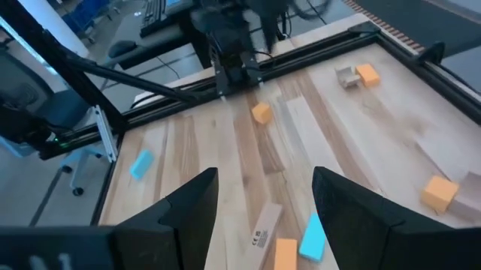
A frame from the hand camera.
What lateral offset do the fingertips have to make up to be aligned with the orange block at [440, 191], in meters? Right by 0.251 meters
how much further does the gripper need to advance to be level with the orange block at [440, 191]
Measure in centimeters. 17.9 centimeters
